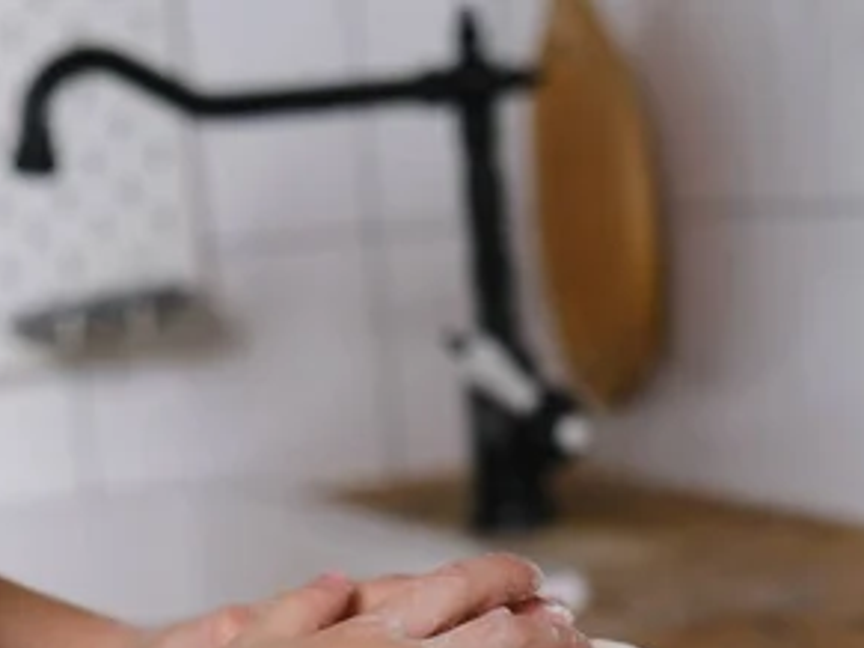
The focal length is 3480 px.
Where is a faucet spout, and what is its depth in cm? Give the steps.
Position in the image: (241, 105)
Endpoints: (28, 105), (532, 81)
Span in pixels = √((532 − 28)² + (105 − 81)²) = 505 px
Physical span ≈ 26.1 cm
Distance = focal length × physical span / span in pixels = 3480 × 26.1 / 505 = 179.9 cm
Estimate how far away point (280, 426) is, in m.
2.186
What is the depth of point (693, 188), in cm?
189.8
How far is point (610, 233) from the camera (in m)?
1.932
